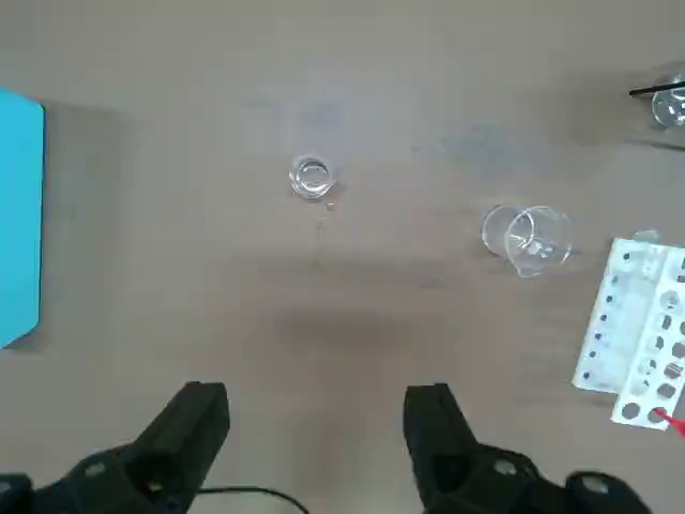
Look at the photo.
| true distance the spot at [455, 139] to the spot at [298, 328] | 12.9 inches |
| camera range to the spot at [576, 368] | 23.3 inches |
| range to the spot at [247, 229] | 21.7 inches |
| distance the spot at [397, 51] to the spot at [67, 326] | 22.7 inches |
